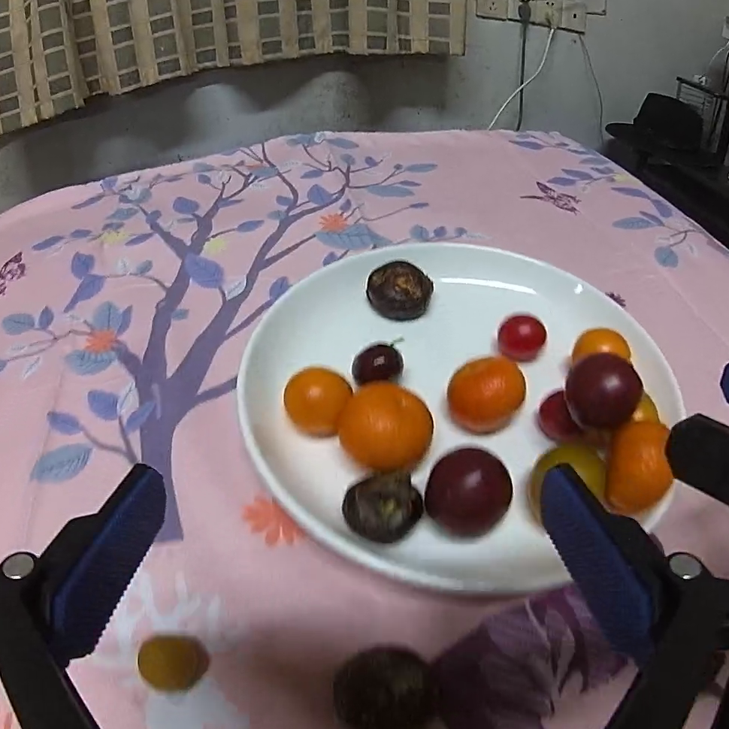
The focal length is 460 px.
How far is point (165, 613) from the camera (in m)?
0.174
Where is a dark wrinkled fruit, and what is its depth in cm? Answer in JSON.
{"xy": [386, 693], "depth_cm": 13.5}
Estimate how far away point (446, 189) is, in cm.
48.6
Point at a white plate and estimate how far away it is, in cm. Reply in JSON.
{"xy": [283, 343], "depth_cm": 27.7}
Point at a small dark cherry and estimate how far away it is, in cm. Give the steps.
Position in the image: (377, 364)
Endpoints: (351, 367), (403, 359)
Size in pixels = sqrt((403 - 351)^2 + (367 - 359)^2) = 53 px
Actual size ≈ 2.9 cm
Depth = focal length * actual size / size in pixels = 460 * 2.9 / 53 = 25.2 cm
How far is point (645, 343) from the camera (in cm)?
25.7
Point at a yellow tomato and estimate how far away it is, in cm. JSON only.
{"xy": [172, 663], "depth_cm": 14.4}
